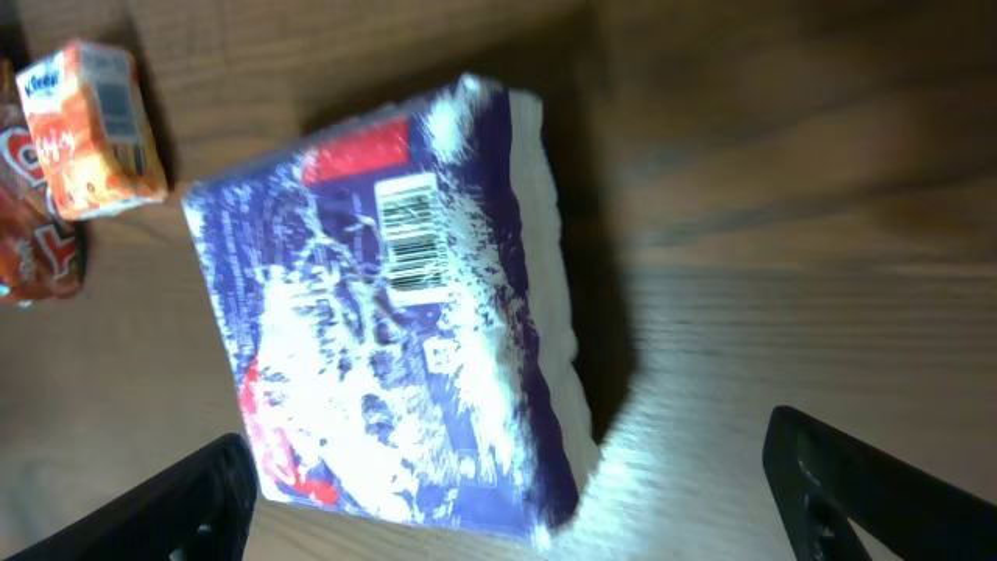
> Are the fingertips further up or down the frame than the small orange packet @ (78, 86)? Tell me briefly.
The fingertips are further down in the frame.
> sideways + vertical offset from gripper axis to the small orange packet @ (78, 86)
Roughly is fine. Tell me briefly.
19 cm left and 6 cm up, then it's aligned.
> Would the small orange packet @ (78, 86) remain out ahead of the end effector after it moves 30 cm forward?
no
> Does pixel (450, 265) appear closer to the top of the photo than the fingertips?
Yes.
